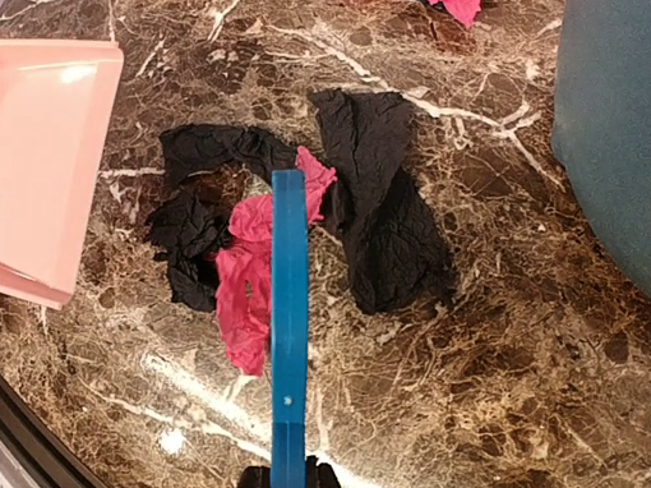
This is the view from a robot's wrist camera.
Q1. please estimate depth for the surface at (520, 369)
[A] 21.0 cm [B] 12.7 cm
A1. A

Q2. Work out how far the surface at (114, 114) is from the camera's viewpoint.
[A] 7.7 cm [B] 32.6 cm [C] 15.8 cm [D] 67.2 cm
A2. B

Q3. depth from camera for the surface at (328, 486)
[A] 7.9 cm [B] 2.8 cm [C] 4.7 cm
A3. A

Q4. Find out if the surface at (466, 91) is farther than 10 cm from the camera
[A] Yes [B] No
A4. A

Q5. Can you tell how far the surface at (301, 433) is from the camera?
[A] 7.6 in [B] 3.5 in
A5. B

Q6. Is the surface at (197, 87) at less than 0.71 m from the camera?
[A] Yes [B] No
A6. A

